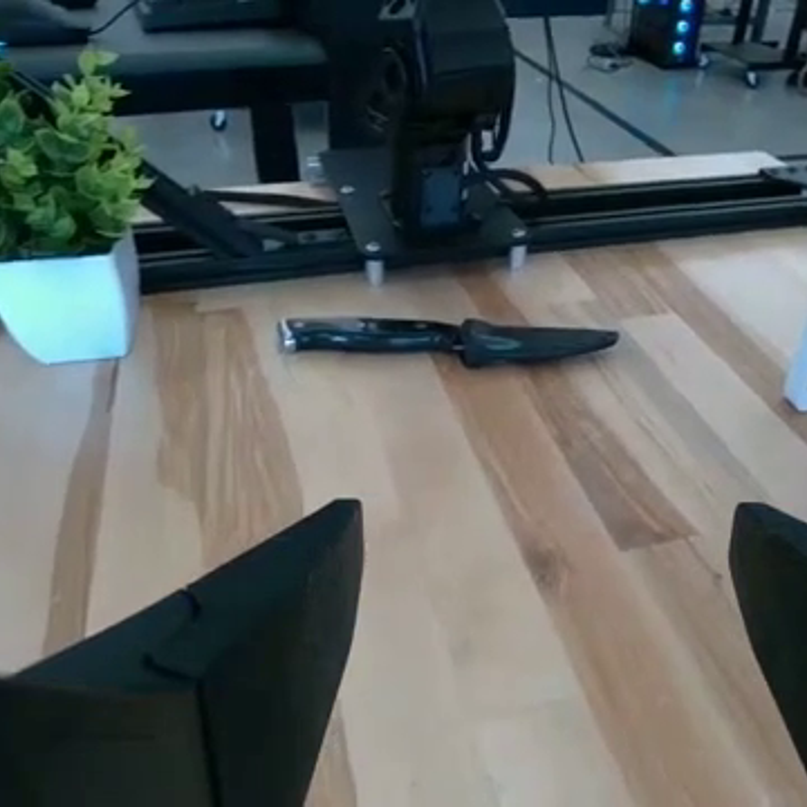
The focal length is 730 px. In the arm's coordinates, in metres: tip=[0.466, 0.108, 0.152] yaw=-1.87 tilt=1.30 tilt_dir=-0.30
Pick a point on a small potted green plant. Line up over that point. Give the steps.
Small potted green plant: at (23, 158)
Going straight down, the gripper lands: below the image
Offset right in the image ~ -0.227 m
Offset up in the image ~ 0.269 m
Image right, in the arm's axes = (cos(yaw), sin(yaw)) = (cos(-1.87), sin(-1.87)) = (-0.295, -0.956)
Image up, in the arm's axes = (-sin(yaw), cos(yaw)) = (0.956, -0.295)
Move = offset right * image right + offset up * image up = -0.227 * (-0.295, -0.956) + 0.269 * (0.956, -0.295) = (0.324, 0.138) m
New position = tip + move = (0.466, 0.108) + (0.324, 0.138) = (0.790, 0.246) m
Length of the move = sqrt(0.324**2 + 0.138**2) = 0.352 m
Lined up before moving (within 0.02 m)? 0.352 >= 0.02, so no
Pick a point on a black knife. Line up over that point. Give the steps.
Black knife: at (487, 346)
Going straight down, the gripper lands: below the image
Offset right in the image ~ -0.005 m
Offset up in the image ~ 0.289 m
Image right, in the arm's axes = (cos(yaw), sin(yaw)) = (cos(-1.87), sin(-1.87)) = (-0.295, -0.956)
Image up, in the arm's axes = (-sin(yaw), cos(yaw)) = (0.956, -0.295)
Move = offset right * image right + offset up * image up = -0.005 * (-0.295, -0.956) + 0.289 * (0.956, -0.295) = (0.278, -0.080) m
New position = tip + move = (0.466, 0.108) + (0.278, -0.080) = (0.744, 0.028) m
Length of the move = sqrt(0.278**2 + (-0.080)**2) = 0.289 m
Lined up before moving (within 0.02 m)? 0.289 >= 0.02, so no
